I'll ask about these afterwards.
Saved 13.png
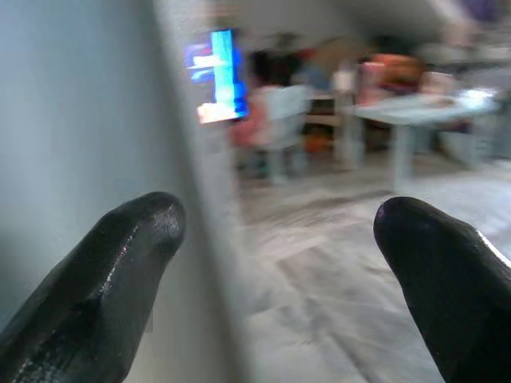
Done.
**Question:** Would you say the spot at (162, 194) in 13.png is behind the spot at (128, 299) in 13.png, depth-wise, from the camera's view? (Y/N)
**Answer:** Y

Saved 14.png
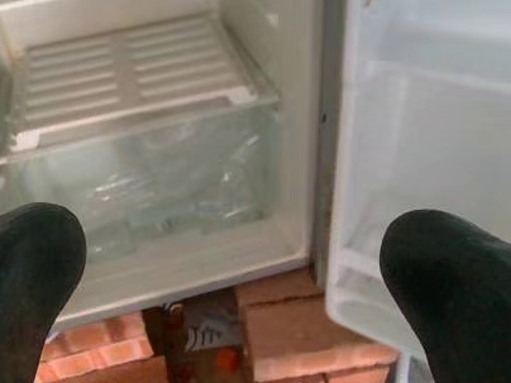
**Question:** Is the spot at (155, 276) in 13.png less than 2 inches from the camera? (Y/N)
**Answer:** N

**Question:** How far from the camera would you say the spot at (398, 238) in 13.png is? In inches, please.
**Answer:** 3.6 inches

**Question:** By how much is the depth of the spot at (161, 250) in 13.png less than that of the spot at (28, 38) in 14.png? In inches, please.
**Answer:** 26.5 inches

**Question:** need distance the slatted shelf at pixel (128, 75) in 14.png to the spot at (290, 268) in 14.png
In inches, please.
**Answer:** 14.1 inches

